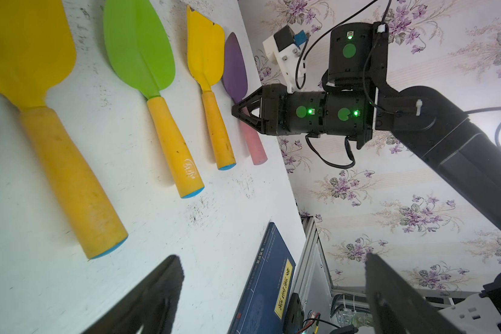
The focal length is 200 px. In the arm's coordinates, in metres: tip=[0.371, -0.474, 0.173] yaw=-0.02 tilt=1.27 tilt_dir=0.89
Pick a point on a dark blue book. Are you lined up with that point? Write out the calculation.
Dark blue book: pixel (262, 308)
Going straight down, the gripper lands at: (98, 254)
Error right in the image ≈ 0.245 m
Error up in the image ≈ -0.086 m
Image right, in the arm's axes = (cos(yaw), sin(yaw)) = (cos(-0.02), sin(-0.02)) = (1.000, -0.020)
Image up, in the arm's axes = (-sin(yaw), cos(yaw)) = (0.020, 1.000)
Move = error right × image right + error up × image up = 0.245 × (1.000, -0.020) + (-0.086) × (0.020, 1.000) = (0.243, -0.091) m
New position = tip + move = (0.371, -0.474) + (0.243, -0.091) = (0.614, -0.565) m
Length of the move = √(0.243² + (-0.091)²) = 0.259 m
Lined up (within 0.02 m)? 0.259 ≥ 0.02, so no
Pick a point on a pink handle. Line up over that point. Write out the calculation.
Pink handle: pixel (260, 153)
Going straight down, the gripper lands at: (98, 254)
Error right in the image ≈ 0.187 m
Error up in the image ≈ 0.140 m
Image right, in the arm's axes = (cos(yaw), sin(yaw)) = (cos(-0.02), sin(-0.02)) = (1.000, -0.020)
Image up, in the arm's axes = (-sin(yaw), cos(yaw)) = (0.020, 1.000)
Move = error right × image right + error up × image up = 0.187 × (1.000, -0.020) + 0.140 × (0.020, 1.000) = (0.190, 0.136) m
New position = tip + move = (0.371, -0.474) + (0.190, 0.136) = (0.561, -0.338) m
Length of the move = √(0.190² + 0.136²) = 0.234 m
Lined up already (within 0.02 m)? 0.234 ≥ 0.02, so no
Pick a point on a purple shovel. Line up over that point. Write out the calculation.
Purple shovel: pixel (233, 74)
Going straight down, the gripper lands at: (98, 254)
Error right in the image ≈ 0.121 m
Error up in the image ≈ 0.260 m
Image right, in the arm's axes = (cos(yaw), sin(yaw)) = (cos(-0.02), sin(-0.02)) = (1.000, -0.020)
Image up, in the arm's axes = (-sin(yaw), cos(yaw)) = (0.020, 1.000)
Move = error right × image right + error up × image up = 0.121 × (1.000, -0.020) + 0.260 × (0.020, 1.000) = (0.126, 0.258) m
New position = tip + move = (0.371, -0.474) + (0.126, 0.258) = (0.497, -0.216) m
Length of the move = √(0.126² + 0.258²) = 0.287 m
Lined up already (within 0.02 m)? 0.287 ≥ 0.02, so no
